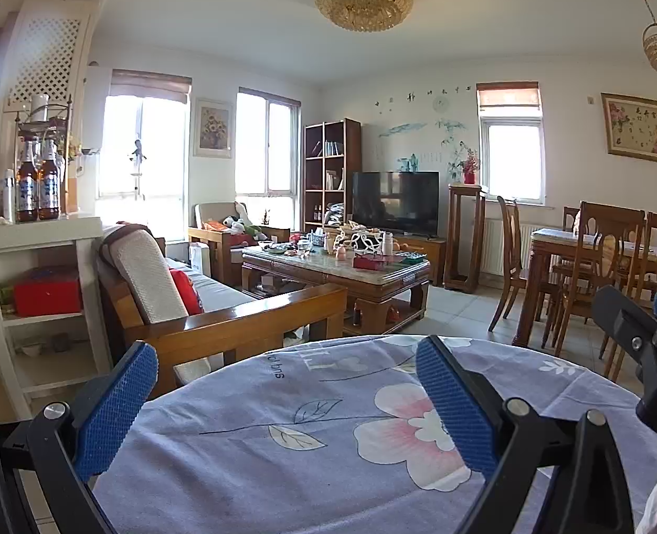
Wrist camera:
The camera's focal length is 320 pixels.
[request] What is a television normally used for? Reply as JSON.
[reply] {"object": "television", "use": "watching shows and videos"}
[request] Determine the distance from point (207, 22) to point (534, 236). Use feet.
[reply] Approximately 11.2 ft.
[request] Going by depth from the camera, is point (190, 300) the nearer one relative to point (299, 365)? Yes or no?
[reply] No.
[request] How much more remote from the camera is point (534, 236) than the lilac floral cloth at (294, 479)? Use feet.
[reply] Approximately 5.3 ft.
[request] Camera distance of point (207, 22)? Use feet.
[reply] Approximately 7.9 ft.
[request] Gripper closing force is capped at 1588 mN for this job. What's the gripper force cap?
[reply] The gripper's closing force is capped at 1588 mN.
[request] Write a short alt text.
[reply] Robot grippers reach over a flowered cloth in a sunny living room.
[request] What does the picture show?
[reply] A bright living room with a wooden sofa, a cluttered coffee table, a TV and a dining set, seen past blue-padded grippers over a floral cloth.
